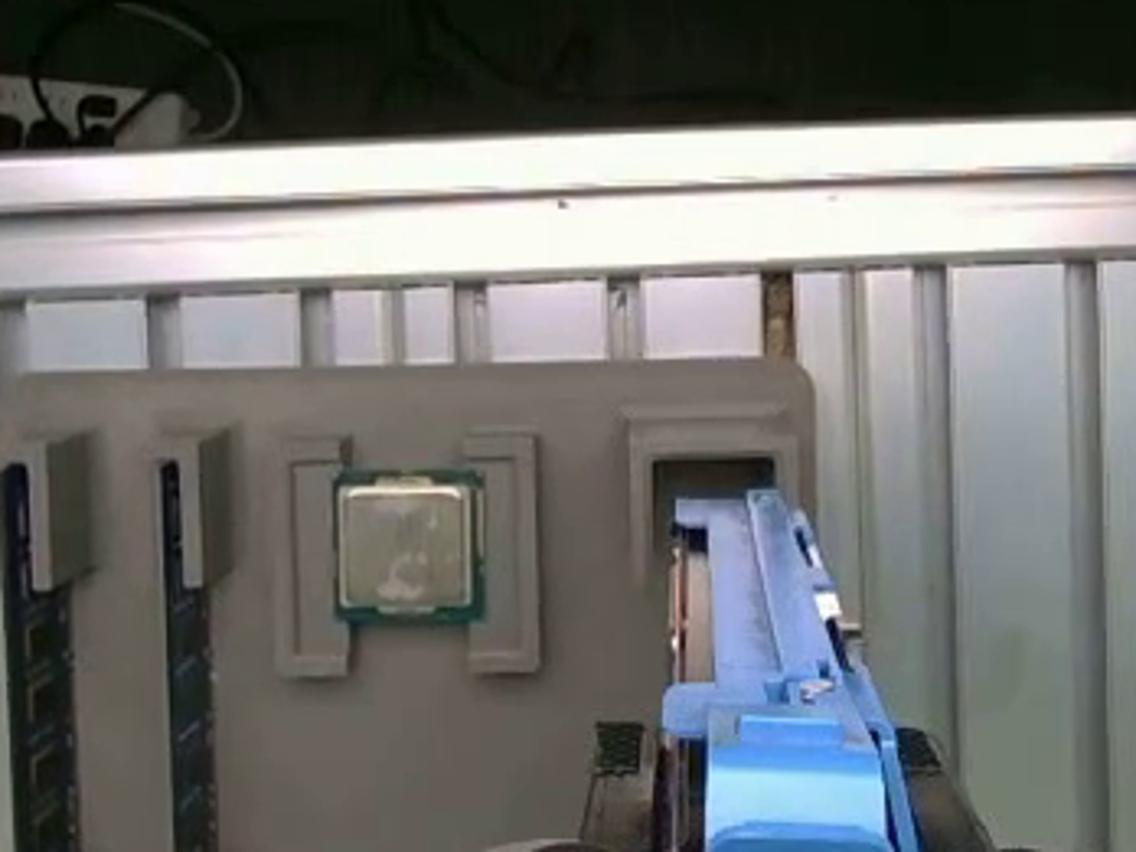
Suppose the disk gets flicked horizontally so it leaves the picture as soon as possible. Does it go right or left? Format: JSON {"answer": "right"}
Splitting the picture with one vertical line so the disk and the processor chip at 412,546 land on different sides, which side gets the processor chip at 412,546: left or right? Format: JSON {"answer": "left"}
Would the processor chip at 412,546 need a longer hook than the disk to pull it in to the camera? Format: JSON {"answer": "yes"}
Switching sharp focus from the disk to the processor chip at 412,546, should the focus distance move nearer or farther? Format: JSON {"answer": "farther"}
